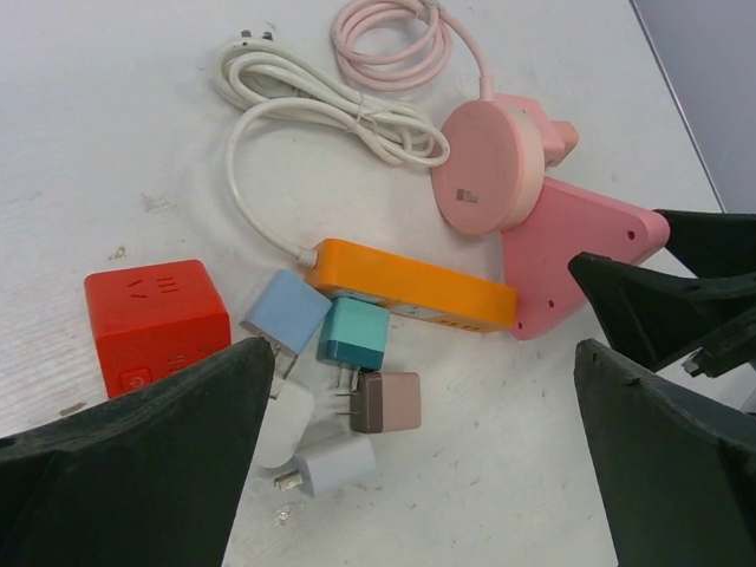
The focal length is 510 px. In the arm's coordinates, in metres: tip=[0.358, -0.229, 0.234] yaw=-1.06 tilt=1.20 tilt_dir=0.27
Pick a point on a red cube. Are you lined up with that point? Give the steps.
Red cube: pixel (155, 304)
Going straight down, the gripper lands at: (254, 386)
Error right in the image ≈ -0.066 m
Error up in the image ≈ 0.034 m
Image right, in the arm's axes = (cos(yaw), sin(yaw)) = (cos(-1.06), sin(-1.06)) = (0.489, -0.872)
Image up, in the arm's axes = (-sin(yaw), cos(yaw)) = (0.872, 0.489)
Move = error right · image right + error up · image up = -0.066 · (0.489, -0.872) + 0.034 · (0.872, 0.489) = (-0.003, 0.074) m
Goal = tip + move = (0.358, -0.229) + (-0.003, 0.074) = (0.355, -0.155) m
Distance to move = √((-0.003)² + 0.074²) = 0.074 m
Lined up (within 0.02 m)? 0.074 ≥ 0.02, so no
